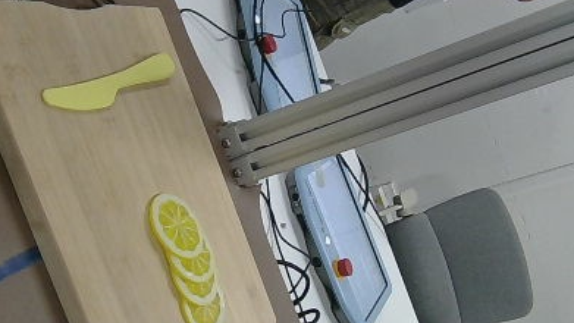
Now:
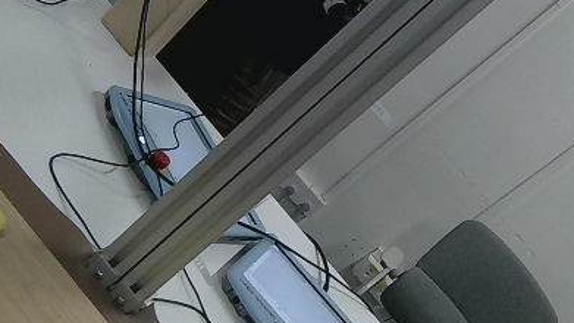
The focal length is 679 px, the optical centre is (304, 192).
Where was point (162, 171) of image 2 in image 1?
[267, 55]
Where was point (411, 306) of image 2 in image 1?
[406, 247]
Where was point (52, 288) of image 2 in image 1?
[195, 144]
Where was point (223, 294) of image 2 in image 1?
[285, 187]
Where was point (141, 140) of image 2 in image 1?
[257, 19]
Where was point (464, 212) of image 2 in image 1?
[484, 178]
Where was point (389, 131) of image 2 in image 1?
hidden
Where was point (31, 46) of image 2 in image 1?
out of view
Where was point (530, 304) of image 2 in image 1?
[515, 283]
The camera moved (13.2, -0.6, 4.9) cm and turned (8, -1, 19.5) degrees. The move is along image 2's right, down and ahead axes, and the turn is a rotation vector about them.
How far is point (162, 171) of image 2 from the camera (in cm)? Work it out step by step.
In image 1: (267, 55)
Lens distortion: small
Without the rotation = (267, 55) rotated by (-8, 1, -19.5) degrees = (252, 168)
Parallax in x = 252 - 162 = 90 px
Pixels from centre = 252 - 304 = -52 px
Depth = (focal length * move right - pixels from centre * move ahead) / parallax = (679 * 13.2 - (-52) * 4.9) / 90 = (8962.8 - (-254.8)) / 90 = 9217.6 / 90 = 102.4 cm
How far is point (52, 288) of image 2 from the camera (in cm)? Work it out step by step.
In image 1: (195, 144)
Lens distortion: small
Without the rotation = (195, 144) rotated by (-8, 1, -19.5) degrees = (213, 274)
Parallax in x = 213 - 52 = 161 px
Pixels from centre = 213 - 304 = -91 px
Depth = (focal length * move right - pixels from centre * move ahead) / parallax = (679 * 13.2 - (-91) * 4.9) / 161 = (8962.8 - (-445.9)) / 161 = 9408.7 / 161 = 58.4 cm
